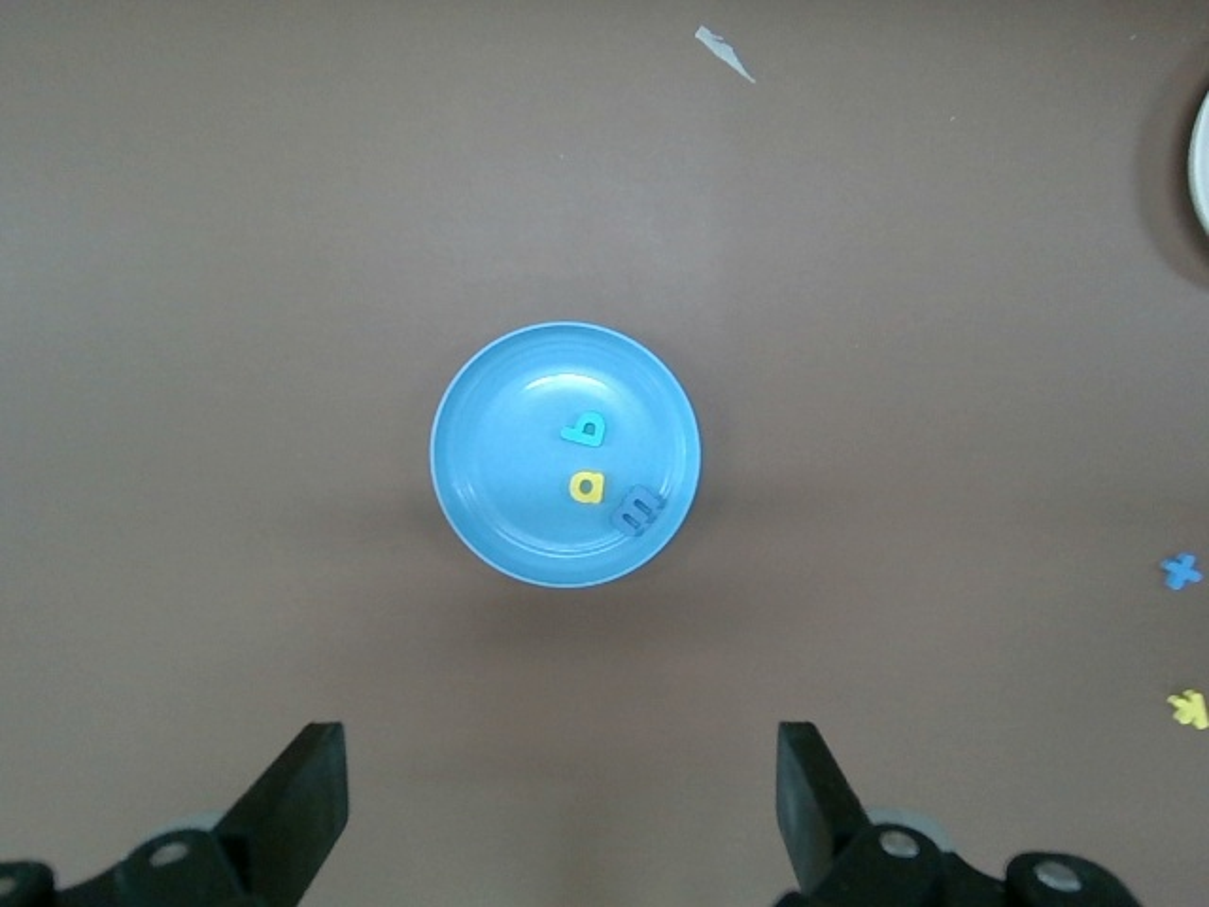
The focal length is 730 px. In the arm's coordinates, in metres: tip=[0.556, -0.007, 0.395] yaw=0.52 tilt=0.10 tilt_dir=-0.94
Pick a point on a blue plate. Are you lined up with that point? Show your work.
Blue plate: pixel (563, 454)
Where the gripper would land: (591, 448)
Offset right in the picture ≈ -0.021 m
Offset up in the picture ≈ -0.004 m
Picture right, in the arm's axes = (cos(yaw), sin(yaw)) = (cos(0.52), sin(0.52)) = (0.868, 0.497)
Picture up, in the arm's axes = (-sin(yaw), cos(yaw)) = (-0.497, 0.868)
Move = offset right × picture right + offset up × picture up = -0.021 × (0.868, 0.497) + (-0.004) × (-0.497, 0.868) = (-0.016, -0.014) m
New position = tip + move = (0.556, -0.007) + (-0.016, -0.014) = (0.540, -0.021) m
Length of the move = √((-0.016)² + (-0.014)²) = 0.021 m
Lined up (within 0.02 m)? 0.021 ≥ 0.02, so no
